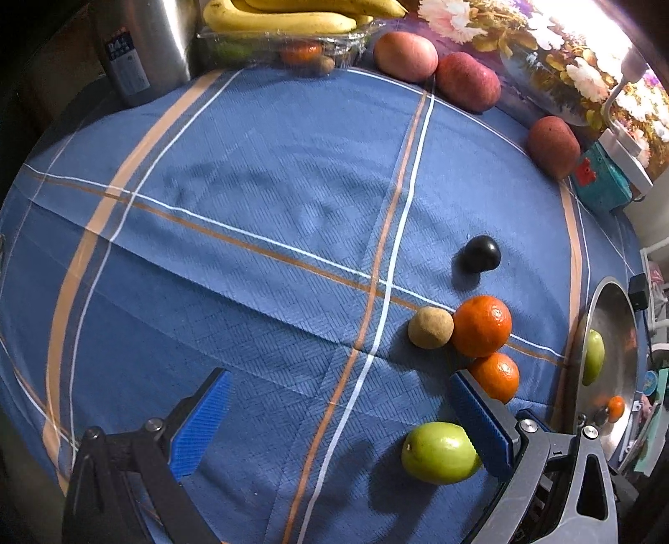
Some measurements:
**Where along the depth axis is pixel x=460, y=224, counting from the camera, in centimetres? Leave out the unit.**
16.6

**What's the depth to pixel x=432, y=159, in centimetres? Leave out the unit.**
17.7

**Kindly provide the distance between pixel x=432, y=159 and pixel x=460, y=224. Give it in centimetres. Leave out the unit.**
6.1

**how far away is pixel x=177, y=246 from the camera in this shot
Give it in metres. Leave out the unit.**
0.137

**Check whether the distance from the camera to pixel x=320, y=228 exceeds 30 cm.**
nope

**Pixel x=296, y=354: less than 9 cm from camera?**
nope

